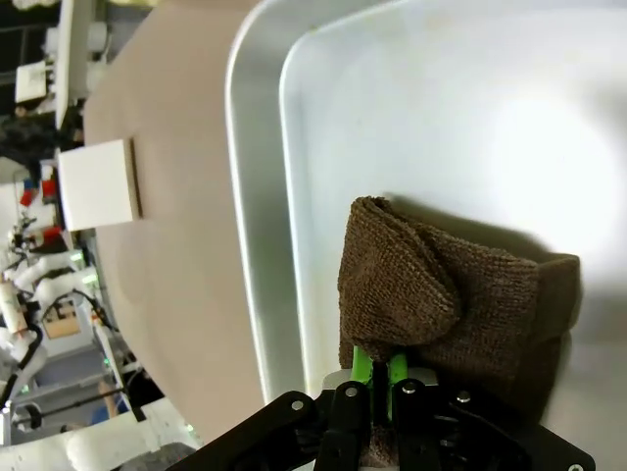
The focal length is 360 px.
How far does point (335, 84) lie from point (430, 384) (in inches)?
5.08

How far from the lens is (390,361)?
12.1 cm

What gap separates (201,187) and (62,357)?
5.892 meters

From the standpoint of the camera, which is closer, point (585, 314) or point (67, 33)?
point (585, 314)

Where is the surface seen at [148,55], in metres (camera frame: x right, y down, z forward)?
(-0.171, -0.204, 0.319)

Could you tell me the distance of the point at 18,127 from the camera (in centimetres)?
143.6

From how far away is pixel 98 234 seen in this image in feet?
2.491

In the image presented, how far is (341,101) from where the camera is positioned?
0.151 meters

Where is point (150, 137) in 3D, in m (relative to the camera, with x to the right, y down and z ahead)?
(-0.168, -0.115, 0.344)

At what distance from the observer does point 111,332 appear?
2.020 m

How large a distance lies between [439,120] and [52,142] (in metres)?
2.110

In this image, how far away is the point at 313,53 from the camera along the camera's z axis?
0.155 meters

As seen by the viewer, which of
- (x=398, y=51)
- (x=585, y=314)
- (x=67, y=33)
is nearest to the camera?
(x=585, y=314)

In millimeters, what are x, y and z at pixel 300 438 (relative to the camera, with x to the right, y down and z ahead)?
(-2, 56, 94)

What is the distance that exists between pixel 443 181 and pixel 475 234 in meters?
0.023

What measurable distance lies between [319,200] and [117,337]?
92.50 inches

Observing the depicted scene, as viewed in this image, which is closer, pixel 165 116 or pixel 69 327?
pixel 165 116

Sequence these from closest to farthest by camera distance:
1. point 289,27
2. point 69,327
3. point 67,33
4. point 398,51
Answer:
point 398,51 < point 289,27 < point 67,33 < point 69,327

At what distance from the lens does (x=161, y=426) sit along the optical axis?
0.711 m

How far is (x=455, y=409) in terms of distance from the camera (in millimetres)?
89

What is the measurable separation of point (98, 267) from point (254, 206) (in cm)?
210.1

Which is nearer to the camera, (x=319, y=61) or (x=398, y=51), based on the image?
(x=398, y=51)

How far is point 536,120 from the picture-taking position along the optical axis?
0.304ft
